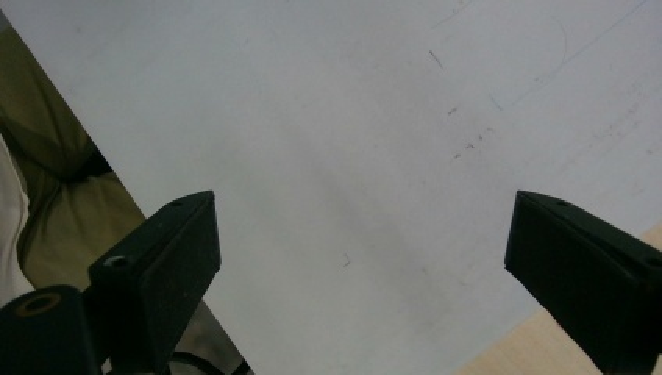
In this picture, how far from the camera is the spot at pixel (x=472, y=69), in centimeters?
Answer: 23.8
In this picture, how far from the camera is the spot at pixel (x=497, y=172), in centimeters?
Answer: 23.3
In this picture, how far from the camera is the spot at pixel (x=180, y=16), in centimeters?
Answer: 25.5
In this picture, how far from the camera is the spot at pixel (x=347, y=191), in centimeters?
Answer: 23.9
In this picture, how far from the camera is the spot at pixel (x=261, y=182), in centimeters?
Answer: 24.4
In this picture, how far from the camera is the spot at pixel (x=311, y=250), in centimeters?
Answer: 23.9
